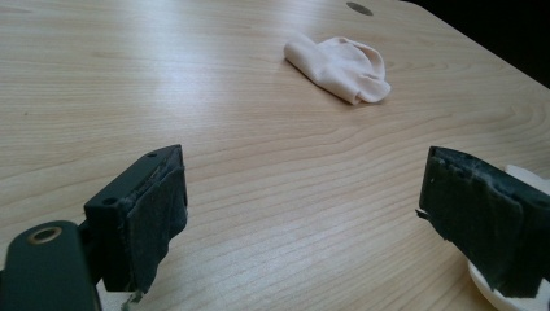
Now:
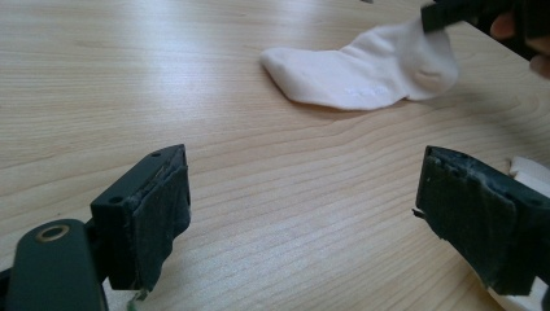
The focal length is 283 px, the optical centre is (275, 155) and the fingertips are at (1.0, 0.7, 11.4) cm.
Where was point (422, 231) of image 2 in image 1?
[419, 234]
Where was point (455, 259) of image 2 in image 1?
[451, 261]
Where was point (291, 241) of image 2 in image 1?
[295, 242]
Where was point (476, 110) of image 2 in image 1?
[472, 120]
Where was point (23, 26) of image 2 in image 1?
[45, 38]
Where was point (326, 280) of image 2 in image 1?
[328, 278]
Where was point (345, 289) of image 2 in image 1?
[346, 287]
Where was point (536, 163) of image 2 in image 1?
[528, 171]
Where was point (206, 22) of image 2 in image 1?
[214, 34]
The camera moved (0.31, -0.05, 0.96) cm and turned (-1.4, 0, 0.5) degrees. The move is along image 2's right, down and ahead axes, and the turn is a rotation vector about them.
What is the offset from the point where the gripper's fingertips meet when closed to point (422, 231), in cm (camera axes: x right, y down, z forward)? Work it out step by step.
Same point in image 1: (419, 234)
Lens distortion: small
With the camera's turn undone = (419, 234) rotated by (1.4, 0, -0.5) degrees = (419, 225)
Disparity in y = 225 − 231 = -6 px, too small to triangulate
Depth by eye ≈ 15.4 cm
Right of the camera = (x − centre x) × depth ÷ focal length = (422 − 275) × 15.4 ÷ 283 = 8.0 cm
Down from the camera = (y − centre y) × depth ÷ focal length = (231 − 155) × 15.4 ÷ 283 = 4.1 cm
Offset = (right, down, depth) − fingertips = (8.0, 4.1, 15.4) − (1.0, 0.7, 11.4) = (7.0, 3.4, 4.0) cm
Is that point where the fingertips would close? no
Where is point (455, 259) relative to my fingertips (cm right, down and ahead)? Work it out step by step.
Same point in image 1: (451, 261)
Lens distortion: small
With the camera's turn undone = (451, 261) rotated by (1.4, 0, -0.5) degrees = (450, 252)
Disparity in y = 252 − 259 = -7 px, too small to triangulate
Depth by eye ≈ 14.8 cm
Right of the camera ≈ 9.6 cm
Down from the camera ≈ 5.5 cm
Offset = (right, down, depth) − fingertips = (9.6, 5.5, 14.8) − (1.0, 0.7, 11.4) = (8.6, 4.8, 3.4) cm
Is that point where the fingertips would close? no
